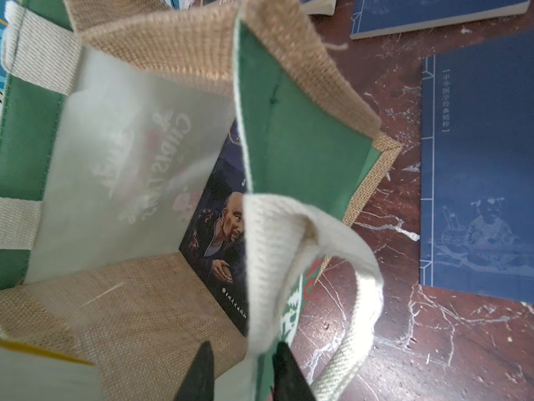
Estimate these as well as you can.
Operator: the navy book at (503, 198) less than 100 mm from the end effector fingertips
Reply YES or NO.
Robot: NO
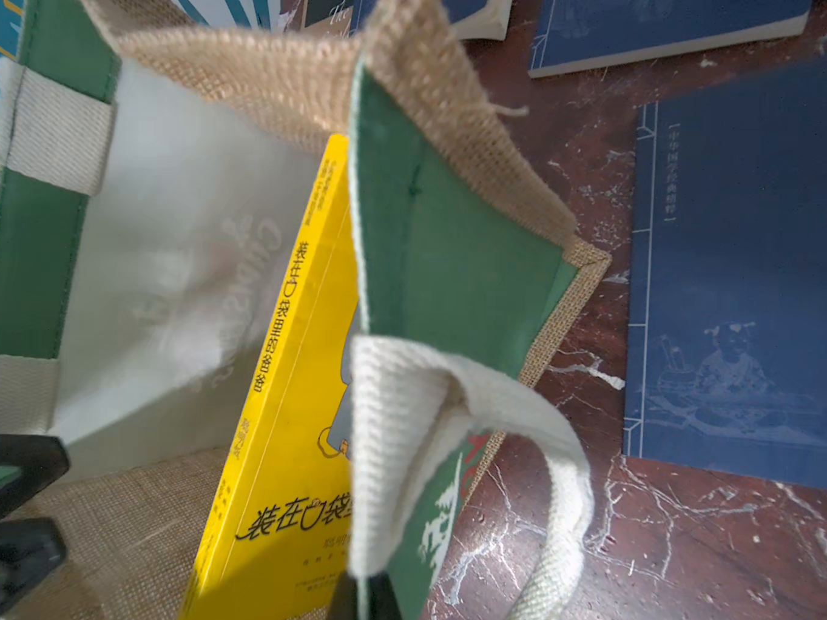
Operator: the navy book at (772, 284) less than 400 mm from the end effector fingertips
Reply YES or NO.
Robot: YES
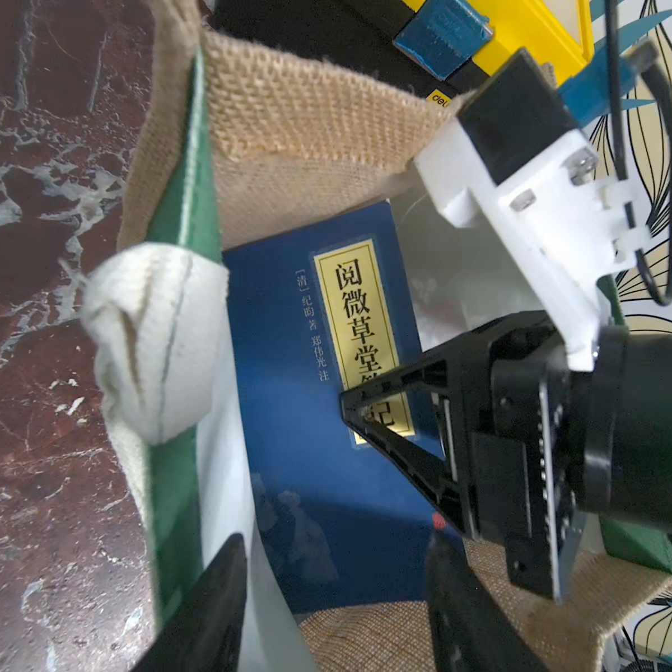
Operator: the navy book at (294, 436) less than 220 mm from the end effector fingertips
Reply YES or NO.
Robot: YES
